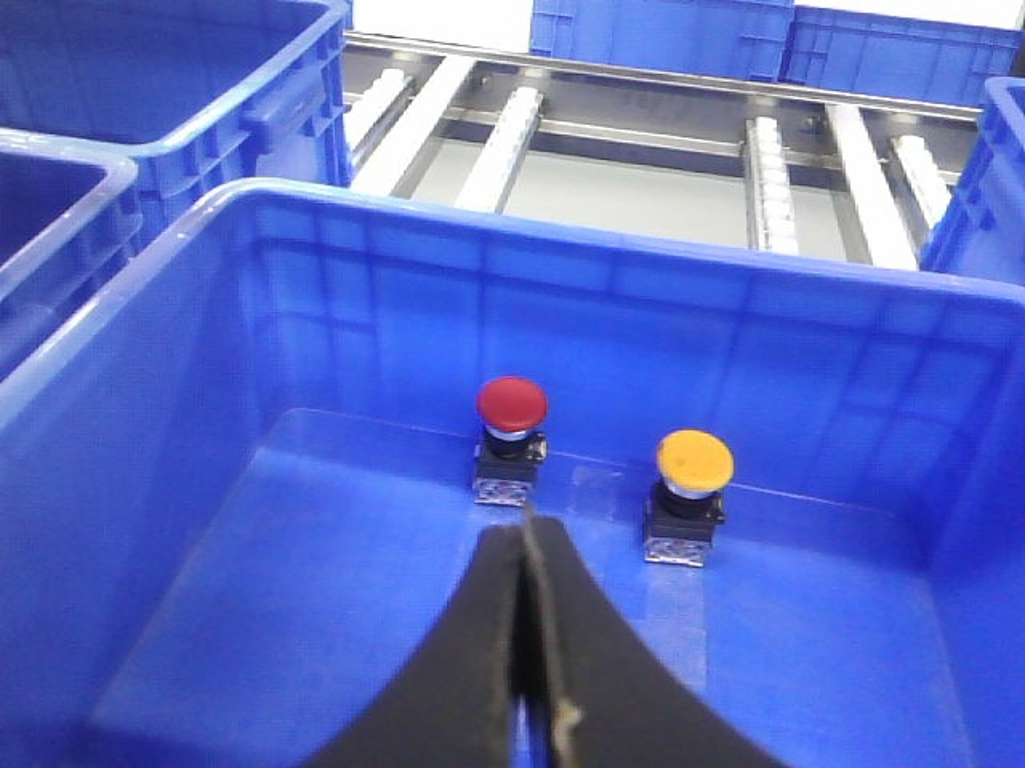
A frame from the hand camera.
Q1. Could a parallel gripper set to 0.06 metres close around the yellow button near <695, 460>?
1. Yes
2. No
A1. 1

Q2. How wide is the red button near <510, 400>, so I know how far to open the claw?
1. 0.131 metres
2. 0.057 metres
3. 0.037 metres
4. 0.086 metres
A2. 3

Q3. Work out how far the yellow button near <695, 460> is from the camera's viewpoint.
1. 0.403 metres
2. 0.723 metres
A3. 1

Q4. how far apart the box near <241, 519> and the yellow button near <695, 460>
1. 0.933 metres
2. 0.607 metres
3. 0.257 metres
4. 0.395 metres
A4. 3

